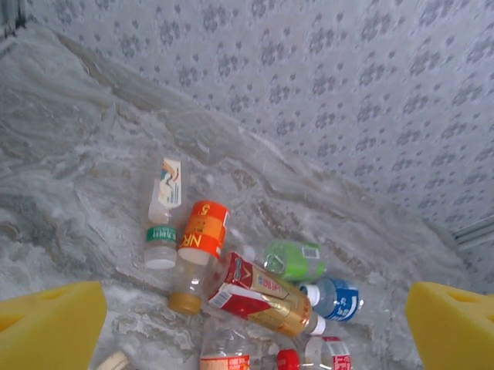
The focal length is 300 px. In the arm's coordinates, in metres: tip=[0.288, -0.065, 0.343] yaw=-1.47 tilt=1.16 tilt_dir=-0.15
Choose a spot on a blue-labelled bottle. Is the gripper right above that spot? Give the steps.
Blue-labelled bottle: pixel (335, 300)
Going straight down, the gripper lands: below the image
Offset right in the image: about 0.294 m
Offset up in the image: about 0.110 m
Image right, in the arm's axes = (cos(yaw), sin(yaw)) = (cos(-1.47), sin(-1.47)) = (0.101, -0.995)
Image up, in the arm's axes = (-sin(yaw), cos(yaw)) = (0.995, 0.101)
Move = offset right * image right + offset up * image up = 0.294 * (0.101, -0.995) + 0.110 * (0.995, 0.101) = (0.139, -0.281) m
New position = tip + move = (0.288, -0.065) + (0.139, -0.281) = (0.427, -0.346) m
Distance to move = sqrt(0.139^2 + (-0.281)^2) = 0.313 m
Lined up (within 0.02 m)? 0.313 >= 0.02, so no
